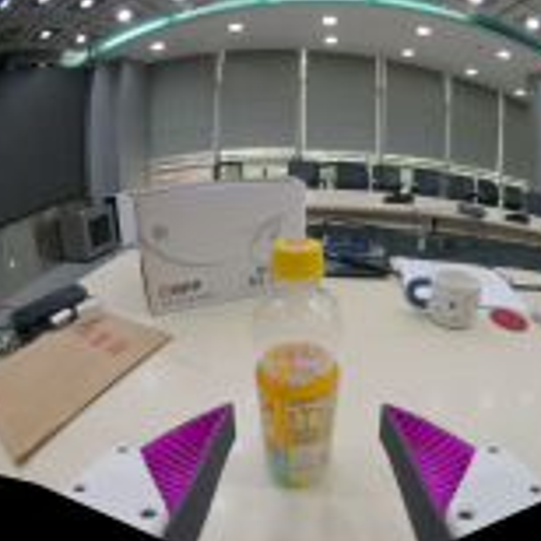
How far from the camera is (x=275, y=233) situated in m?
0.570

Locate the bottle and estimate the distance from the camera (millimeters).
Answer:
(296, 370), 181 millimeters

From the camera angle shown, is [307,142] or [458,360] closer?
[458,360]

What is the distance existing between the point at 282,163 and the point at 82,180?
3.189 meters

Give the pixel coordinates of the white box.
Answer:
[212,247]

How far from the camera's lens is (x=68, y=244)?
318.2 centimetres

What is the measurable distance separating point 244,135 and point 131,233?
2.399m

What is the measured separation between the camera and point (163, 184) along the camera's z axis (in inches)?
198.76

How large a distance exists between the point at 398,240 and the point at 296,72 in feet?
12.922

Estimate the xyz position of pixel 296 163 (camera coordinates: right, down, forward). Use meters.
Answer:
(0.369, -1.658, 4.532)

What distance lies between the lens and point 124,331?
483 millimetres

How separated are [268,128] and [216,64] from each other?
154.0cm

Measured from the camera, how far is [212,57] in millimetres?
4223

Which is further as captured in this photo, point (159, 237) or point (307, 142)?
point (307, 142)

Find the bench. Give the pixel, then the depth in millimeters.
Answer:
[514, 395], 284 millimeters

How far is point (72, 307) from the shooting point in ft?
1.728

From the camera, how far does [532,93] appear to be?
8.723 feet

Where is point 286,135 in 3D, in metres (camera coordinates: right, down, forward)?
(0.206, -2.247, 4.749)

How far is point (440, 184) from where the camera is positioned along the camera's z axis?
15.373 feet

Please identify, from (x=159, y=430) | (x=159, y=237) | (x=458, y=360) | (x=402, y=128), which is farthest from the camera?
(x=402, y=128)
